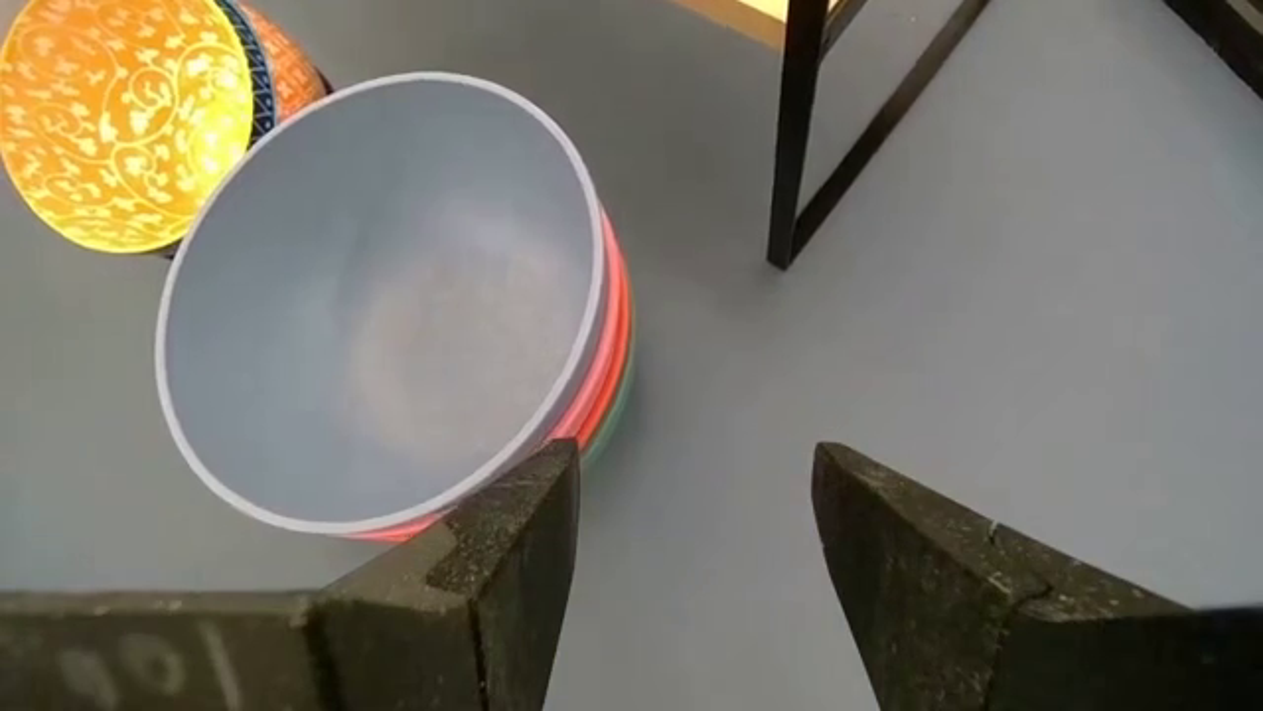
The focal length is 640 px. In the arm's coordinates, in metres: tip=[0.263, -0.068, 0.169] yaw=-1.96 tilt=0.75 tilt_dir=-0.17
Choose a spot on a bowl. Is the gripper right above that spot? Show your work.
Bowl: at (383, 307)
Going straight down, the gripper lands at: (747, 555)
Offset right in the image ~ -0.138 m
Offset up in the image ~ 0.092 m
Image right, in the arm's axes = (cos(yaw), sin(yaw)) = (cos(-1.96), sin(-1.96)) = (-0.379, -0.925)
Image up, in the arm's axes = (-sin(yaw), cos(yaw)) = (0.925, -0.379)
Move = offset right * image right + offset up * image up = -0.138 * (-0.379, -0.925) + 0.092 * (0.925, -0.379) = (0.137, 0.093) m
New position = tip + move = (0.263, -0.068) + (0.137, 0.093) = (0.400, 0.025) m
Distance to move = sqrt(0.137**2 + 0.093**2) = 0.166 m
Lined up (within 0.02 m)? 0.166 >= 0.02, so no
